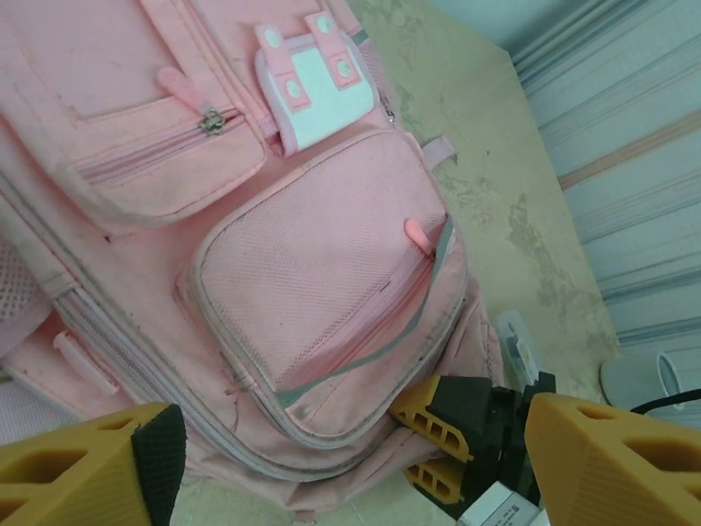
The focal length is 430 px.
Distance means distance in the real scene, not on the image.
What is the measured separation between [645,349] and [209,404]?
2.495ft

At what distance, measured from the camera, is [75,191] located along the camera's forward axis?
0.592 ft

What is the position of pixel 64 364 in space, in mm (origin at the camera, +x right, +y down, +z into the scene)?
(-133, 49, 199)

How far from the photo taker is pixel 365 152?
0.302 metres

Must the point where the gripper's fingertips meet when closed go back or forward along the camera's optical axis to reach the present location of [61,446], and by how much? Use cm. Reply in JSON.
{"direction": "back", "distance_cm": 2.2}

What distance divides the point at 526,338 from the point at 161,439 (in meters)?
0.468

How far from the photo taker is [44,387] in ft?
0.647

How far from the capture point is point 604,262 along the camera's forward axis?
2.457 ft

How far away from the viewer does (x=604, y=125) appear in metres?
0.746

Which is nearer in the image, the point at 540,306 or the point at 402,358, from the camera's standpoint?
the point at 402,358

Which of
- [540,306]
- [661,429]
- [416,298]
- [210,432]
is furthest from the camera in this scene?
[540,306]

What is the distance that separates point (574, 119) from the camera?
2.567 ft

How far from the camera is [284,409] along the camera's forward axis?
214mm

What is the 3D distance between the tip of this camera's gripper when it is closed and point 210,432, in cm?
13.5

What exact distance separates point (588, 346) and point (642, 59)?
0.489 meters

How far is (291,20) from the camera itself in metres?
0.325

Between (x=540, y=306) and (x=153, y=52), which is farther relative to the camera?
(x=540, y=306)

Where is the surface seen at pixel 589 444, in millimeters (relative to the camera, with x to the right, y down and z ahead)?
(40, 30, 70)

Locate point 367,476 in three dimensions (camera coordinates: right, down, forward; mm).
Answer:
(13, 134, 263)

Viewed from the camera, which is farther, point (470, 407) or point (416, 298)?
point (416, 298)

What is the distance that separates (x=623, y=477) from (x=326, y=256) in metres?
0.205

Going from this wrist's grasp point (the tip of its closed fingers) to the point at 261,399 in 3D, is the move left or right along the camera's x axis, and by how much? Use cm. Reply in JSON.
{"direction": "left", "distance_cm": 4.2}

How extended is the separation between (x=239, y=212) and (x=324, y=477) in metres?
0.161

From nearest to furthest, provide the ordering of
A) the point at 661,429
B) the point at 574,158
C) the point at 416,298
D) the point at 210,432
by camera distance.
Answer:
1. the point at 661,429
2. the point at 210,432
3. the point at 416,298
4. the point at 574,158

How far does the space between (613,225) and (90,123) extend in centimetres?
79.6

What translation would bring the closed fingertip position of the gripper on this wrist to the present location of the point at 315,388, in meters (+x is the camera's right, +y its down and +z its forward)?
(-0.017, 0.035, 0.137)

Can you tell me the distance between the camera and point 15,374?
193mm
